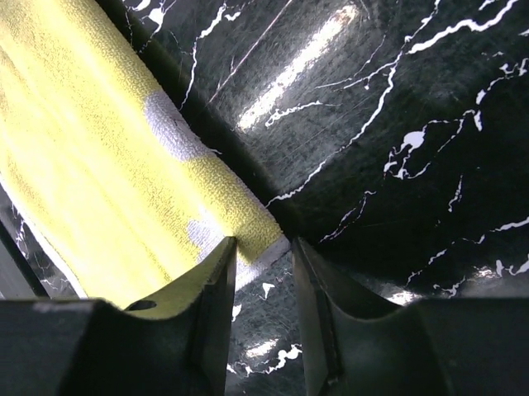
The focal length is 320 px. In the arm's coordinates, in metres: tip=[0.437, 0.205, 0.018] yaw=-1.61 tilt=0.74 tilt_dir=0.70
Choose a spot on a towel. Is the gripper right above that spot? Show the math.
Towel: pixel (121, 194)
Going straight down, the gripper lands at: (263, 243)
Gap right in the image ≈ -0.104 m
Gap up in the image ≈ 0.006 m
Image right, in the arm's axes = (cos(yaw), sin(yaw)) = (cos(-1.61), sin(-1.61)) = (-0.039, -0.999)
Image up, in the arm's axes = (-sin(yaw), cos(yaw)) = (0.999, -0.039)
Move = gap right × image right + gap up × image up = -0.104 × (-0.039, -0.999) + 0.006 × (0.999, -0.039) = (0.010, 0.104) m
Goal = tip + move = (0.437, 0.205) + (0.010, 0.104) = (0.447, 0.309) m
Distance to move = √(0.010² + 0.104²) = 0.104 m
Lined up (within 0.02 m)? 0.104 ≥ 0.02, so no
